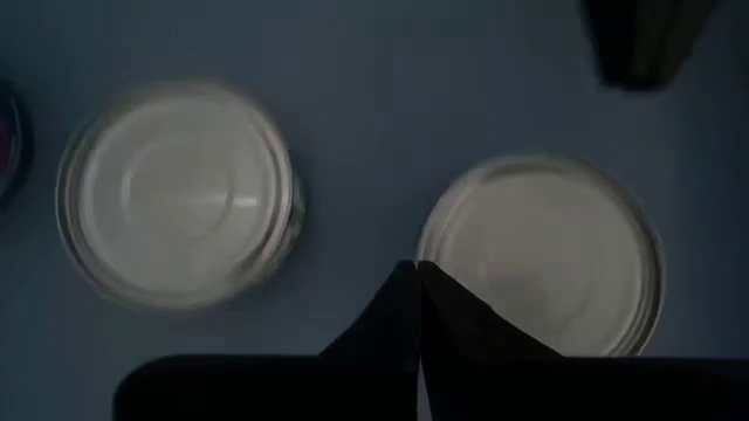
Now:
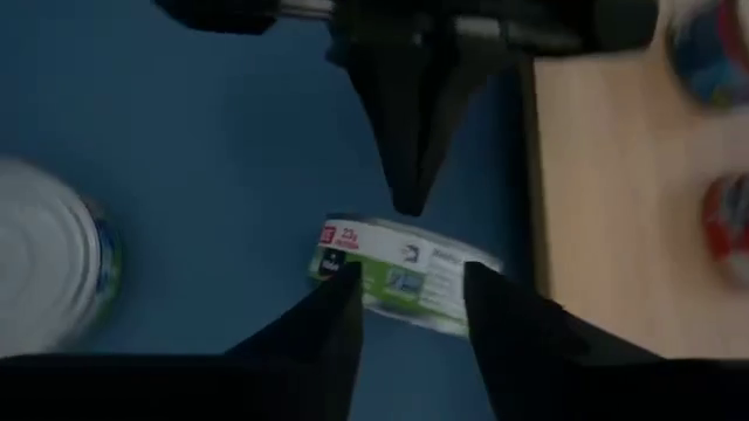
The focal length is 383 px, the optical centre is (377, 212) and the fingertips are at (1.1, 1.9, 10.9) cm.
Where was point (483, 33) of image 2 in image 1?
out of view
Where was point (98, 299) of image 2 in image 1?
[290, 233]
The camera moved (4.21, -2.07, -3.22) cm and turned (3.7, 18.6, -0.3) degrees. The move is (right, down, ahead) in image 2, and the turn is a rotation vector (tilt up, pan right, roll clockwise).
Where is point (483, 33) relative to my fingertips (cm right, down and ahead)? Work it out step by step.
Same point in image 1: out of view, so can't triangulate
Estimated depth ≈ 14.3 cm
Right of the camera = (x − centre x) × depth / focal length = (483 − 377) × 14.3 / 383 = 4.0 cm
Down from the camera = (y − centre y) × depth / focal length = (33 − 212) × 14.3 / 383 = -6.7 cm
Offset = (right, down, depth) − fingertips = (4.0, -6.7, 14.3) − (1.1, 1.9, 10.9) = (2.9, -8.6, 3.4) cm
If I closed now, would that point be between the fingertips? no
